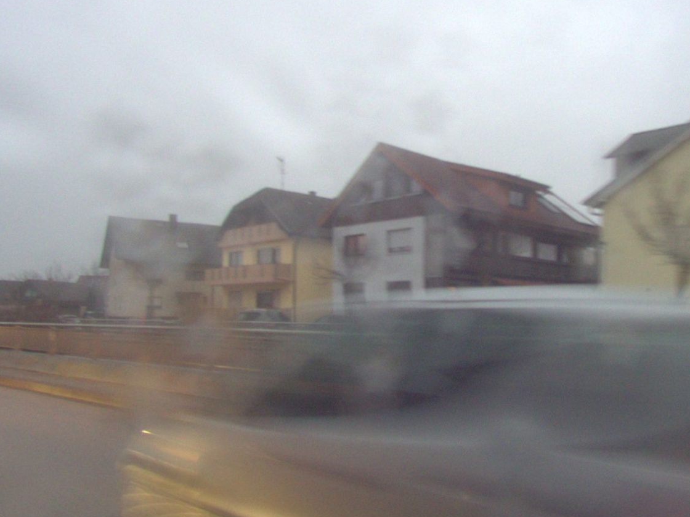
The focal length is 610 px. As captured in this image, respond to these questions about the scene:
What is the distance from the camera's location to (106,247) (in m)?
70.1

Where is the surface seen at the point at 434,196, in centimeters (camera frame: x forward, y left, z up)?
(3012, -445, 295)

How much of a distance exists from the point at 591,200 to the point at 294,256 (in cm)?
2099

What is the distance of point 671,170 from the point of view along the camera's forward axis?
72.5 ft

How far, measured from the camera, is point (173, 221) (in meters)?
69.1

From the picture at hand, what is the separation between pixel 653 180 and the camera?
22.6 meters

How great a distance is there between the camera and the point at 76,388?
12132 mm

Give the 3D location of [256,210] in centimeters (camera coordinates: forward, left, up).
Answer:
(4238, 579, 310)

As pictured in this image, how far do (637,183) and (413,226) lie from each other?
1181cm

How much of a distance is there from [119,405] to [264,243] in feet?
106

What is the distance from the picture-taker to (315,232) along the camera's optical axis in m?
41.9

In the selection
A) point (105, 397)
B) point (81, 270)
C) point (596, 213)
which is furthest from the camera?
point (81, 270)

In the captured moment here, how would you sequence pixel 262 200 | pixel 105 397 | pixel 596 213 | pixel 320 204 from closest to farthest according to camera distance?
pixel 105 397, pixel 596 213, pixel 262 200, pixel 320 204

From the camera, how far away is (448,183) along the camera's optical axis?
33878 mm

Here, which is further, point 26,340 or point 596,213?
point 596,213

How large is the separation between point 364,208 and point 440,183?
4820mm

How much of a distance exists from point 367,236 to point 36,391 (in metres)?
23.8

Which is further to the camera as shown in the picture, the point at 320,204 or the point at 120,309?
the point at 120,309

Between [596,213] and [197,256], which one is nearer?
[596,213]

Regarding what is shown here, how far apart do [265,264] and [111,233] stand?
29.0 metres

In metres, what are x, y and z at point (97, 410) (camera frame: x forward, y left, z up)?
(10.21, 3.92, -2.38)

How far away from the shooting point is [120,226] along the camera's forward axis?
222 ft

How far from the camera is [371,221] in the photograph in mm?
34477
